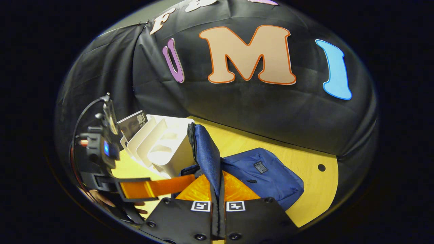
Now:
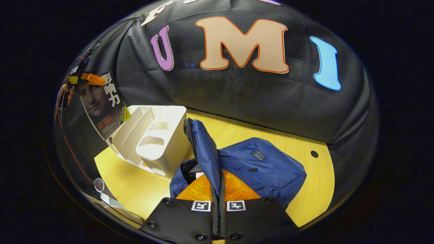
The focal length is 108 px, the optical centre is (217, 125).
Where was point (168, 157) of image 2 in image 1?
[174, 164]
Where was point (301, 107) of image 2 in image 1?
[310, 119]
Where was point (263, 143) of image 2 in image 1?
[268, 156]
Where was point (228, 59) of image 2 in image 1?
[234, 72]
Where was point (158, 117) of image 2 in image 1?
[170, 127]
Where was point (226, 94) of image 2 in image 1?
[235, 107]
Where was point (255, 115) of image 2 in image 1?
[264, 127]
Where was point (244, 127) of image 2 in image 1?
[253, 140]
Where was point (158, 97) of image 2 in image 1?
[173, 107]
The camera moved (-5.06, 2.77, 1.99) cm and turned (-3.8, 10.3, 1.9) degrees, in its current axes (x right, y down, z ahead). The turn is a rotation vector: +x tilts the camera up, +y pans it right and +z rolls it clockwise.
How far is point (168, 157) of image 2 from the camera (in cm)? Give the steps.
Same point in image 1: (174, 164)
Lens distortion: too large to triangulate
Depth by eye ~ 25.5 cm
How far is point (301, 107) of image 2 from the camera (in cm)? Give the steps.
Same point in image 1: (310, 119)
Lens distortion: too large to triangulate
Depth by eye ~ 37.7 cm
